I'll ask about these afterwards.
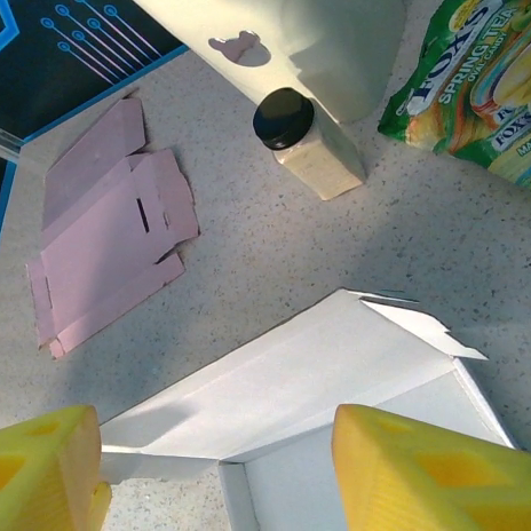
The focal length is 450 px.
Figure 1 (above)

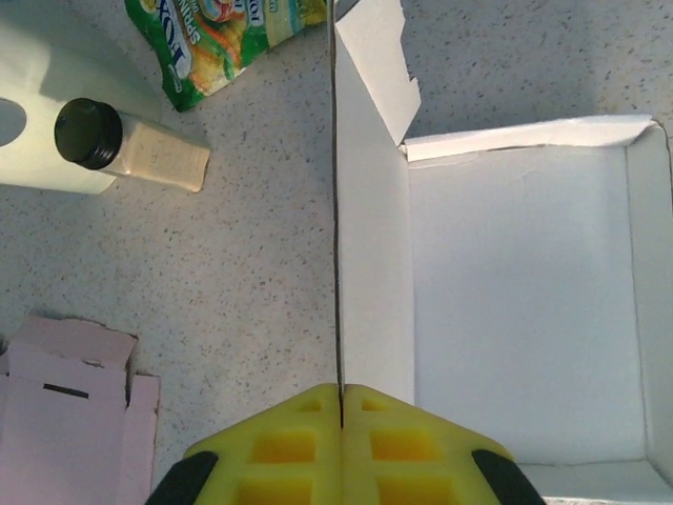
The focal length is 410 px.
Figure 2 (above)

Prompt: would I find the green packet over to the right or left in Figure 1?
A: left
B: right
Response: B

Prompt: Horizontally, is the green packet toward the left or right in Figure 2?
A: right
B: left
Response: B

